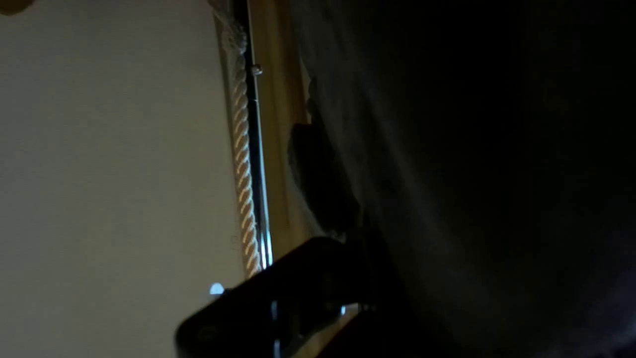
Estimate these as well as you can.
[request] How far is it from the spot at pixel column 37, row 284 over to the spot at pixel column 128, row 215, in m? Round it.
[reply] 0.4 metres
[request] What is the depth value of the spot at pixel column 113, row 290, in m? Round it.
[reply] 1.3 metres
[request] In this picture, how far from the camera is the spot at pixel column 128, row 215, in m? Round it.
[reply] 1.3 metres
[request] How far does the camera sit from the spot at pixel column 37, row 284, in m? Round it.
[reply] 1.3 metres
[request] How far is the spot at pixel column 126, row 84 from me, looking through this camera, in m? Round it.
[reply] 1.2 metres
